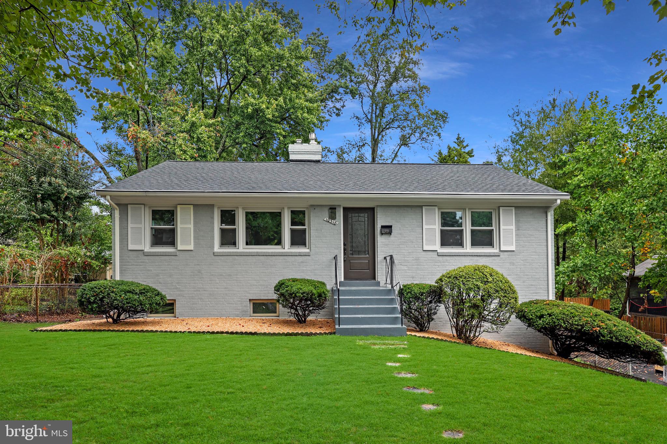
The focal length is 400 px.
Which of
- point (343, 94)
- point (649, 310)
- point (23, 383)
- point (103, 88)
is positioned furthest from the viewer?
point (343, 94)

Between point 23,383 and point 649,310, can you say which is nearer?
point 23,383

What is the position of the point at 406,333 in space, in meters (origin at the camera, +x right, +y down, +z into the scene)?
(1.77, 2.70, 9.55)

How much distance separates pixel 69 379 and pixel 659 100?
18.3 metres

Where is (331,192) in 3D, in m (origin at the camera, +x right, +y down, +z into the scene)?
(-0.05, -0.82, 10.98)

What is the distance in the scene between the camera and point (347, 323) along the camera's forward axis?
9.48 meters

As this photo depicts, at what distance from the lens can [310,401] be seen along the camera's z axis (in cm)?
481

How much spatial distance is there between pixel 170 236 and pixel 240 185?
2.45 meters

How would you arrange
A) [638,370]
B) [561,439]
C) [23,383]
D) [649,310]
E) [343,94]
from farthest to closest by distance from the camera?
1. [343,94]
2. [649,310]
3. [638,370]
4. [23,383]
5. [561,439]

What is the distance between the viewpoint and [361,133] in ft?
90.3

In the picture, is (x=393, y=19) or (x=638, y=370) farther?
(x=638, y=370)

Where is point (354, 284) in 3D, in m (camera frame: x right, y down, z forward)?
(0.60, 1.77, 11.22)

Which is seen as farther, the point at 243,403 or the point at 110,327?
the point at 110,327

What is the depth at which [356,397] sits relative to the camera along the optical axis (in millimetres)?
4980

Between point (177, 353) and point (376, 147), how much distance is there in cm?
2213

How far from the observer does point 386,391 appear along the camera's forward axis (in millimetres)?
5250

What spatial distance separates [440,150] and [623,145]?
43.7ft

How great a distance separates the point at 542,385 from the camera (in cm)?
589

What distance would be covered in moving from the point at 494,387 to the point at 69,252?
557 inches

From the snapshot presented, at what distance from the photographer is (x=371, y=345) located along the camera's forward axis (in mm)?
8055

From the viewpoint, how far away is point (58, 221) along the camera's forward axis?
15227mm

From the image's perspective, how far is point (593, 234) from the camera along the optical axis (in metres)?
14.9

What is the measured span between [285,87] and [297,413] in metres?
20.6
